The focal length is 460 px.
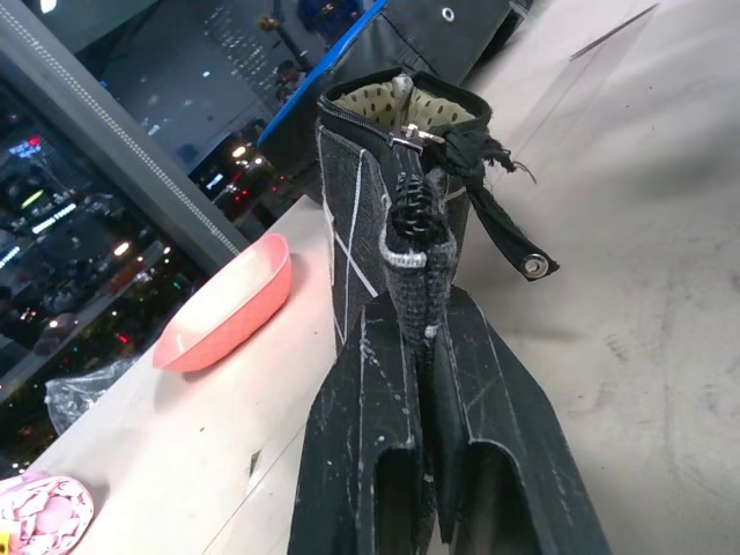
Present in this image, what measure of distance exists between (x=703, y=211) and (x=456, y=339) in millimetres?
143

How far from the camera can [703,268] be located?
0.477 ft

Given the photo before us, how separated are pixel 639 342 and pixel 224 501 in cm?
19.3

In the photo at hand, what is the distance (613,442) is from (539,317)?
60 millimetres

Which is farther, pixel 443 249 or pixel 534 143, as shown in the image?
pixel 534 143

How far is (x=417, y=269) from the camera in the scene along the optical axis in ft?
0.216

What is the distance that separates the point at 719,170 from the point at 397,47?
28.7 centimetres

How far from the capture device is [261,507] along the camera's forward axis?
20.1 cm

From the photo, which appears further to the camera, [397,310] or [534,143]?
[534,143]

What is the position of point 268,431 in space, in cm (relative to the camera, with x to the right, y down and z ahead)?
(-5.5, 7.7, 24.5)

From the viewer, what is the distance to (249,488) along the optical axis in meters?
0.217

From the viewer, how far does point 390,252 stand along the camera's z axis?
6.9cm

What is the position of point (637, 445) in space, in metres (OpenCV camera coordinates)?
(0.068, 0.041, 0.119)

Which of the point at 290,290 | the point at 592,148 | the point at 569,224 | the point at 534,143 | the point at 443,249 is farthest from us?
the point at 290,290

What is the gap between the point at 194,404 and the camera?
1.110 feet

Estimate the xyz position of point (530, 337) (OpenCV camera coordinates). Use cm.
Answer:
(5.8, 1.9, 17.1)

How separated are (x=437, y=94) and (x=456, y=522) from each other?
16.6 centimetres

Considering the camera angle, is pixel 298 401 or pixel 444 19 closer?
pixel 298 401

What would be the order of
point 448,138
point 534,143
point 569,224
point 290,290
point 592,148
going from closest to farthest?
point 448,138 < point 569,224 < point 592,148 < point 534,143 < point 290,290

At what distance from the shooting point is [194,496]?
0.243 metres

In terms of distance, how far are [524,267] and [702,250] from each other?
6.4 cm

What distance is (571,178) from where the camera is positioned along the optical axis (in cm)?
23.6

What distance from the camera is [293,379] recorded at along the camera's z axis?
0.890 ft
